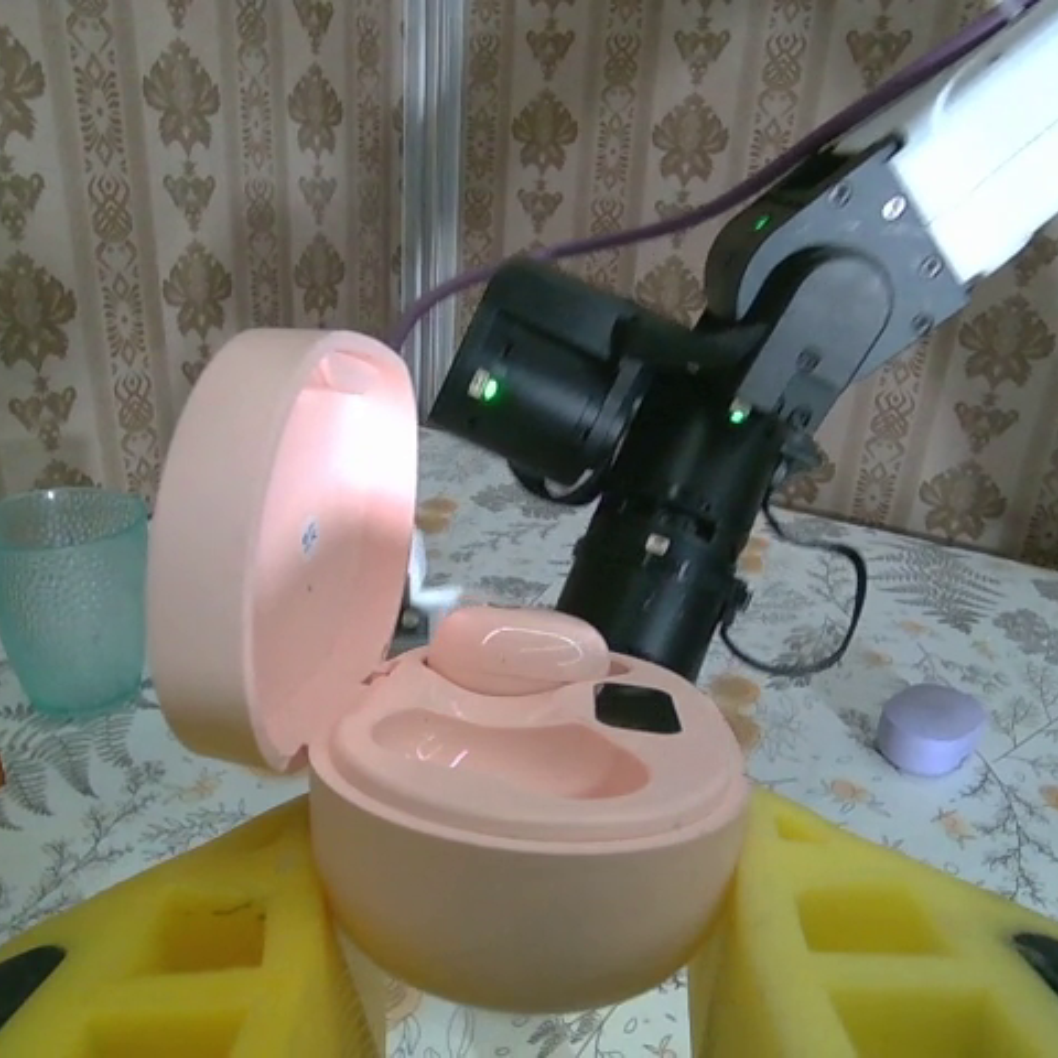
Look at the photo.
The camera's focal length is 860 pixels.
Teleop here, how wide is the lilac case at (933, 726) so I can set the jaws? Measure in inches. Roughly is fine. 2 in
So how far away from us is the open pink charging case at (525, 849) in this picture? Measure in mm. 58 mm
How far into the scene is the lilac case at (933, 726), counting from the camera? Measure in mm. 417 mm
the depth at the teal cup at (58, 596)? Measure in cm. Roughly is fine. 38 cm
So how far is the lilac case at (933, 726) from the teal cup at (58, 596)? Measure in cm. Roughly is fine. 42 cm
